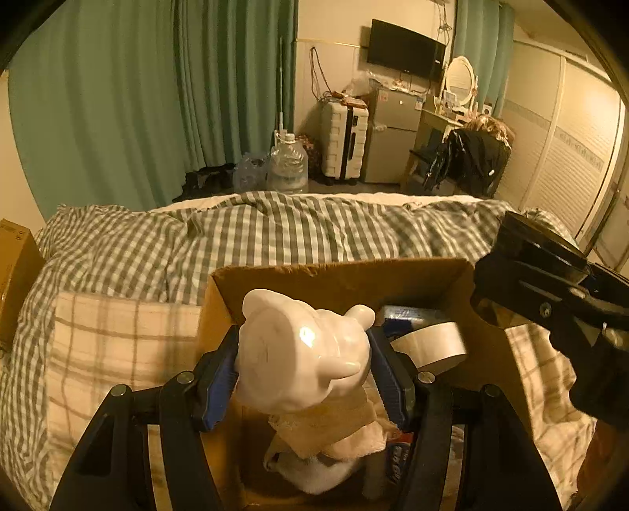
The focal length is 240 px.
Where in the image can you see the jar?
(526, 252)

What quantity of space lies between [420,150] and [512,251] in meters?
1.61

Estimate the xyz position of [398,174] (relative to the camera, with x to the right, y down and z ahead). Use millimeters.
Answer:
(760, -773, 1762)

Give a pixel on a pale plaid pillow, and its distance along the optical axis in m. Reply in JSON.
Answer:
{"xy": [118, 345], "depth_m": 0.195}

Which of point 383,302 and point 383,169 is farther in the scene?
point 383,169

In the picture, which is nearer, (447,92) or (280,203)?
(280,203)

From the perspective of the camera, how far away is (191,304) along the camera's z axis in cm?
24.7

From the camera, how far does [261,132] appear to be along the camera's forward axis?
179.9 cm

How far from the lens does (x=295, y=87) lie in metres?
1.52

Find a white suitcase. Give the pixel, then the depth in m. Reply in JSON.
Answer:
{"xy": [344, 141], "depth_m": 1.511}

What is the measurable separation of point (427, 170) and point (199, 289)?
4.648ft

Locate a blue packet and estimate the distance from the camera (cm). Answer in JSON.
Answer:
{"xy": [409, 313], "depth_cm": 20.1}

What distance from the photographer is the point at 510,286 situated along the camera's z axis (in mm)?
69

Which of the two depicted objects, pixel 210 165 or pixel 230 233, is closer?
pixel 230 233

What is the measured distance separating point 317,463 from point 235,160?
217.8cm

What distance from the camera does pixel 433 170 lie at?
3.540 ft

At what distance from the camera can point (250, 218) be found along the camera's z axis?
12.59 inches

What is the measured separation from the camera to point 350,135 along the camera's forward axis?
4.847 feet

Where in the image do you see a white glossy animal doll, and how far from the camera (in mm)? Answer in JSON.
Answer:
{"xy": [290, 337], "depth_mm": 78}

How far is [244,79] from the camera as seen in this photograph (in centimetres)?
141.3

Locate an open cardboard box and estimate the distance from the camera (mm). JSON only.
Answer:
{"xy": [338, 276], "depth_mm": 176}

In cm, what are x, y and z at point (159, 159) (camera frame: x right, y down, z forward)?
(-91.8, -68.9, 120.2)

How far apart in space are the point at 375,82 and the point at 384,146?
0.53 metres
